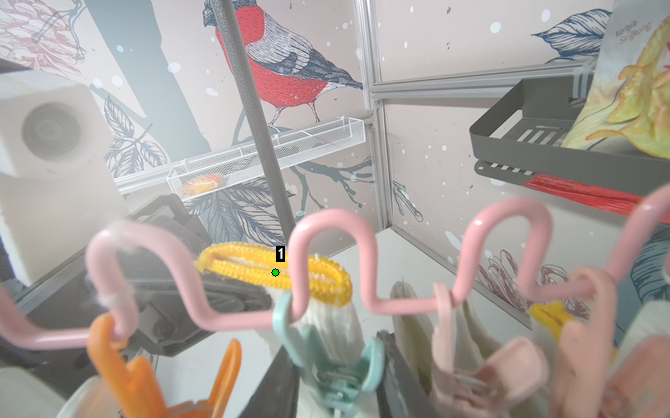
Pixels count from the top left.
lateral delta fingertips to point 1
Left: 3 cm.
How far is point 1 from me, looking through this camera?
10 cm.
